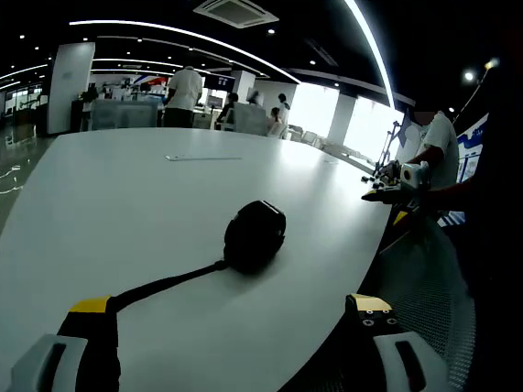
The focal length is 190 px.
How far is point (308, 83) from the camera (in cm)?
550.6
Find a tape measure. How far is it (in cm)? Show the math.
Position in the image: (256, 235)
Edges: (230, 267), (275, 207)
Apparent size = sqrt((275 - 230)^2 + (267 - 207)^2) = 75 px
True size ≈ 10.0 cm
Depth = focal length * true size / apparent size = 190 * 10.0 / 75 = 25.3 cm
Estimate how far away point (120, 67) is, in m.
4.616
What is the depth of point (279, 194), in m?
0.489
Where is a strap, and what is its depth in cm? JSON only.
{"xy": [164, 286], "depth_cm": 20.1}
